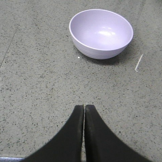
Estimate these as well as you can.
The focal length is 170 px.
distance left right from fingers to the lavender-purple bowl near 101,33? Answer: 0.044 m right.
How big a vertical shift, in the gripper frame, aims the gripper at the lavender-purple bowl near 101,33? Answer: 0.021 m up.
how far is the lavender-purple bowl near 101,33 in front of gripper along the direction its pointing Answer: About 0.314 m.
